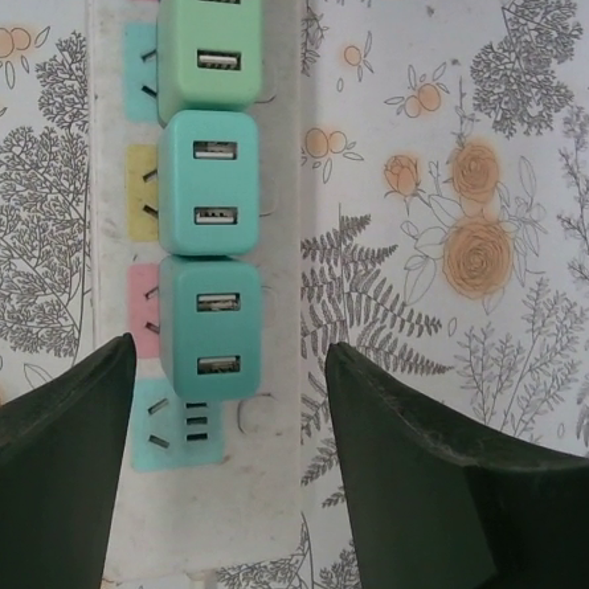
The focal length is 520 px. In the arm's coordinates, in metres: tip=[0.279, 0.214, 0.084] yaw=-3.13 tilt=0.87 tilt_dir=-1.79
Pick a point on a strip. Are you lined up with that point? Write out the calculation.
Strip: at (279, 368)
Going straight down, the gripper lands at: (229, 351)
Error right in the image ≈ 0.032 m
Error up in the image ≈ -0.015 m
Image right, in the arm's axes = (cos(yaw), sin(yaw)) = (cos(-3.13), sin(-3.13)) = (-1.000, -0.012)
Image up, in the arm's axes = (-sin(yaw), cos(yaw)) = (0.012, -1.000)
Move = error right * image right + error up * image up = 0.032 * (-1.000, -0.012) + (-0.015) * (0.012, -1.000) = (-0.032, 0.015) m
Goal = tip + move = (0.279, 0.214) + (-0.032, 0.015) = (0.247, 0.229) m
Distance to move = sqrt((-0.032)^2 + 0.015^2) = 0.035 m
Lined up (within 0.02 m)? 0.035 >= 0.02, so no
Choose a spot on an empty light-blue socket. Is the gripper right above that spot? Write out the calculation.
Empty light-blue socket: at (181, 426)
Going straight down, the gripper lands at: (229, 351)
Error right in the image ≈ -0.006 m
Error up in the image ≈ -0.035 m
Image right, in the arm's axes = (cos(yaw), sin(yaw)) = (cos(-3.13), sin(-3.13)) = (-1.000, -0.012)
Image up, in the arm's axes = (-sin(yaw), cos(yaw)) = (0.012, -1.000)
Move = error right * image right + error up * image up = -0.006 * (-1.000, -0.012) + (-0.035) * (0.012, -1.000) = (0.006, 0.035) m
Goal = tip + move = (0.279, 0.214) + (0.006, 0.035) = (0.285, 0.249) m
Distance to move = sqrt(0.006^2 + 0.035^2) = 0.036 m
Lined up (within 0.02 m)? 0.036 >= 0.02, so no
